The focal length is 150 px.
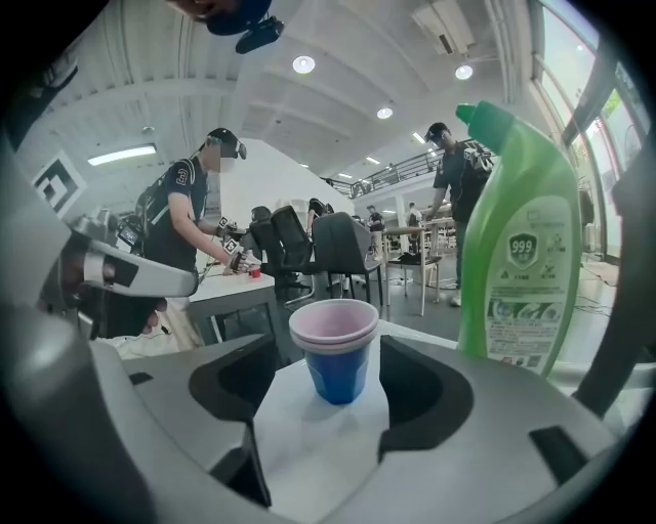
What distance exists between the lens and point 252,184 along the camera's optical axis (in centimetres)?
300.1

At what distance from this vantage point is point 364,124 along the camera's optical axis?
17.344 feet

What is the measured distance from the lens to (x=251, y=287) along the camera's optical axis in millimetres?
694

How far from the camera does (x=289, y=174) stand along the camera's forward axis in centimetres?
369.4

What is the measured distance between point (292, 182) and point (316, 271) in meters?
3.287

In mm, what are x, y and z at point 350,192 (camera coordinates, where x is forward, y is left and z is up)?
(7232, -1076, 3203)

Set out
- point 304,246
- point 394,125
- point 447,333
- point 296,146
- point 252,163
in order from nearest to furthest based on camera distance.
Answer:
point 447,333, point 304,246, point 252,163, point 394,125, point 296,146

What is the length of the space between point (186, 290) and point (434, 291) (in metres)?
1.888

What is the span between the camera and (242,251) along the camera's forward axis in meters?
0.717

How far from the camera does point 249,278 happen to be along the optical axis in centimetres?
87.7

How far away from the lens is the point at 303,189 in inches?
155.69

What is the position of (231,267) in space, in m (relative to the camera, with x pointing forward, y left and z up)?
(0.671, 0.467, -0.048)

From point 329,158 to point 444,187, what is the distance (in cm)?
765.2

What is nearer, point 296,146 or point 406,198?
point 406,198

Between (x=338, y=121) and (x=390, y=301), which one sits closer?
(x=390, y=301)

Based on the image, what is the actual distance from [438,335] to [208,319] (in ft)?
4.115

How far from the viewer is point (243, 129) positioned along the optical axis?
14.497ft
